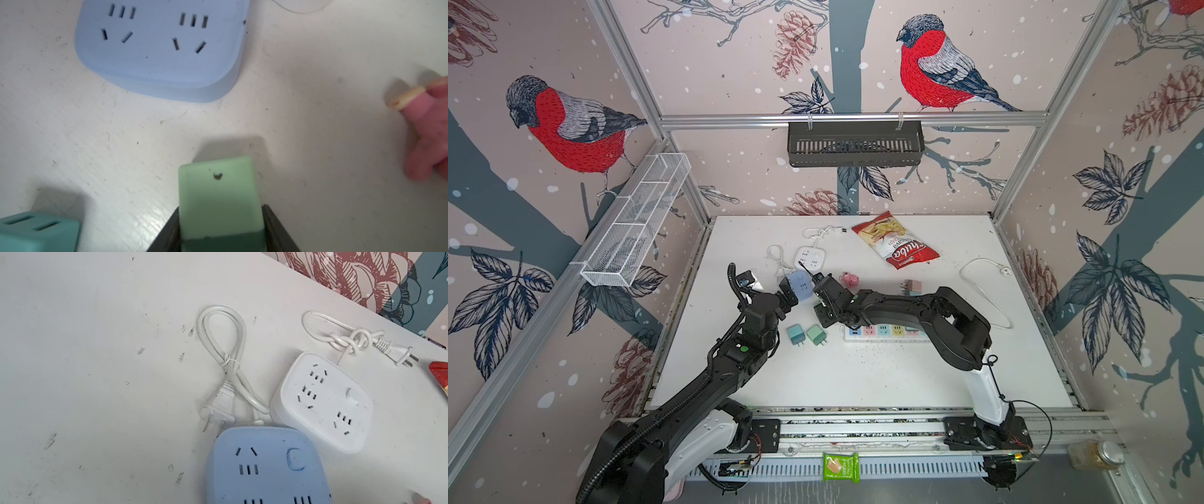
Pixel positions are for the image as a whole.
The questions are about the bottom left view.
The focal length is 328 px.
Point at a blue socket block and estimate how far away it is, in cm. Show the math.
Position in the image: (266, 501)
Edge pixels: (205, 503), (329, 490)
Size in the image = √((329 − 205)² + (503 − 490)²) = 125 px
Real size ≈ 10.2 cm
Depth = focal length × real size / size in the image = 328 × 10.2 / 125 = 26.8 cm
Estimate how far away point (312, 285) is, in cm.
52.0
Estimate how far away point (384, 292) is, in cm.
55.0
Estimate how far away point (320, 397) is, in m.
0.333
